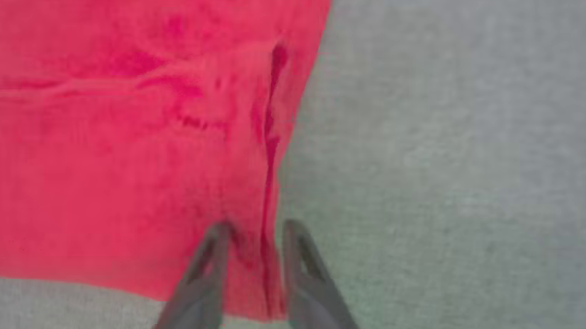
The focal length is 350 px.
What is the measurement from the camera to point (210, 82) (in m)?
0.120

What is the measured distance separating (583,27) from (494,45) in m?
0.036

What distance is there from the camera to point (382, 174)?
0.142 m

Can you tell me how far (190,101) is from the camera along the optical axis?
0.123m

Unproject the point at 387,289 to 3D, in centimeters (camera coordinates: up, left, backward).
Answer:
(-4.9, -3.6, -14.0)

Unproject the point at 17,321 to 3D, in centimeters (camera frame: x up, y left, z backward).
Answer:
(-7.5, 12.9, -14.5)

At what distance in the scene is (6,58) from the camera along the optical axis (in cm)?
12.3

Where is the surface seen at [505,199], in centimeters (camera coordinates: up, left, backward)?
(-1.3, -7.9, -14.0)

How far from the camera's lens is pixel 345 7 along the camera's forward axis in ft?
0.481

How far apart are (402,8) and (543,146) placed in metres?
0.075

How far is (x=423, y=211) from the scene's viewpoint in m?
0.141

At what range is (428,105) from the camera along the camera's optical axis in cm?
14.4

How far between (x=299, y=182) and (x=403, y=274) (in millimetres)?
53

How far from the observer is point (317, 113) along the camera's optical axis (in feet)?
0.468

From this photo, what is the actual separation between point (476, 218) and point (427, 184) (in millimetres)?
22

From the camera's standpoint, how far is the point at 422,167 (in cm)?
14.2

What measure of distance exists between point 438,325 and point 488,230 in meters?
0.041

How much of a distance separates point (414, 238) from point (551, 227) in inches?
1.96
